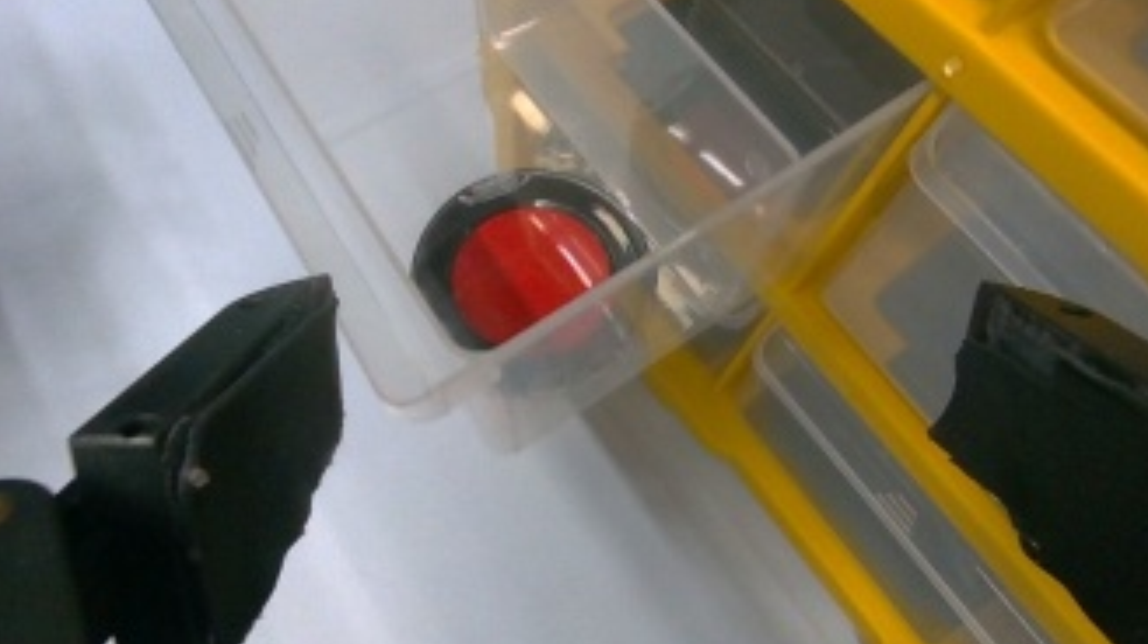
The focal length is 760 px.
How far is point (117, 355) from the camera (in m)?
0.310
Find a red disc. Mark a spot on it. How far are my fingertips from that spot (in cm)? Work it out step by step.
Where the fingertips would meet: pixel (629, 323), depth: about 11.2 cm
Red disc: pixel (530, 260), depth: about 19.3 cm
Forward = object depth - fingertip depth = 19.3 - 11.2 = 8.1 cm
Right of the fingertips: about -1.9 cm
Down from the fingertips: about -1.1 cm
Straight-line distance = sqrt(forward^2 + right^2 + down^2) = sqrt(8.1^2 + (-1.9)^2 + (-1.1)^2) = 8.4 cm
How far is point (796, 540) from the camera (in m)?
0.274
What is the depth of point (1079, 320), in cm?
8.1
